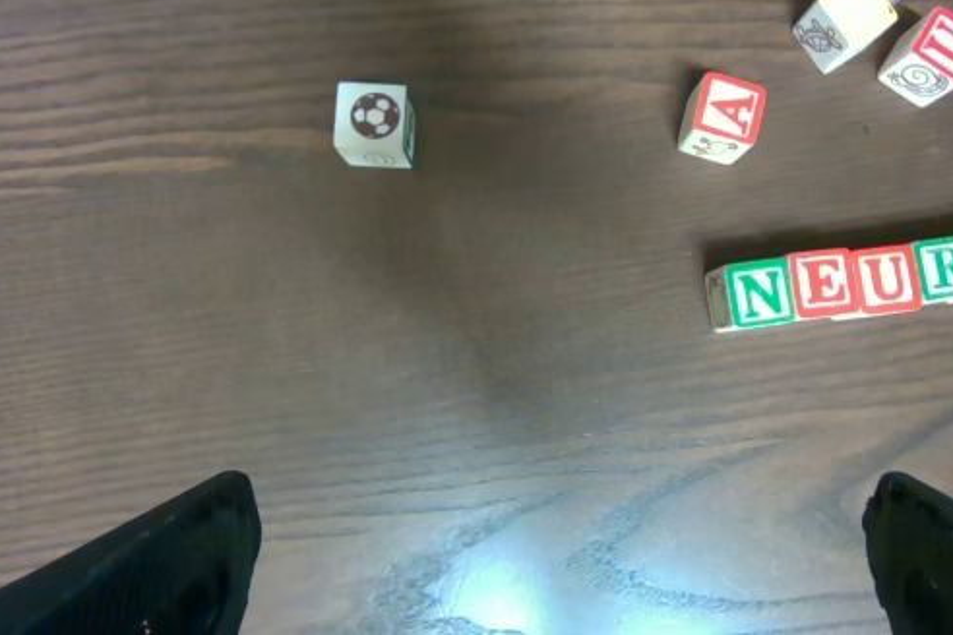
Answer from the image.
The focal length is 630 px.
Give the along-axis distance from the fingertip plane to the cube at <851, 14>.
Roughly 9.9in
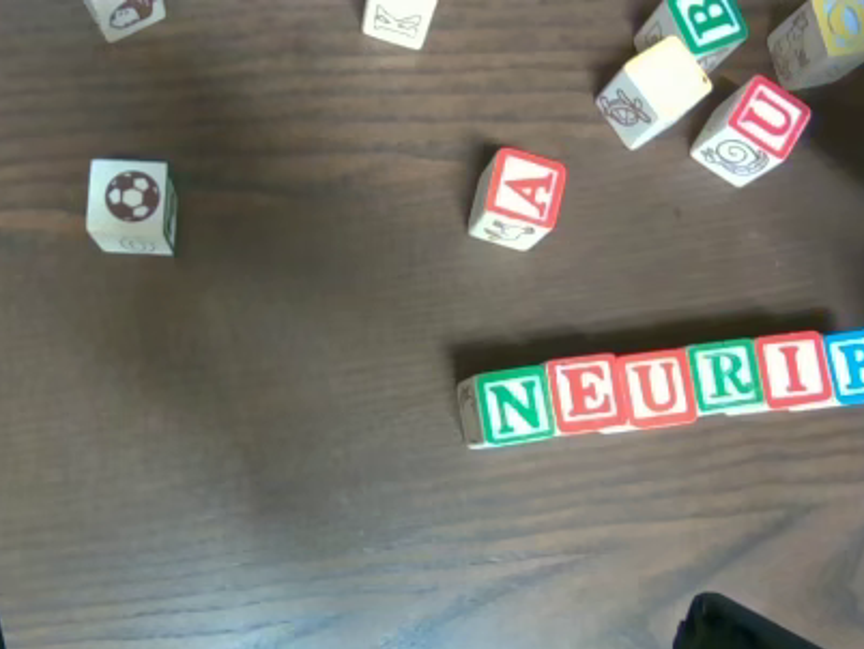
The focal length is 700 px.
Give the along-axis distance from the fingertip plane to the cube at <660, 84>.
Roughly 9.9in
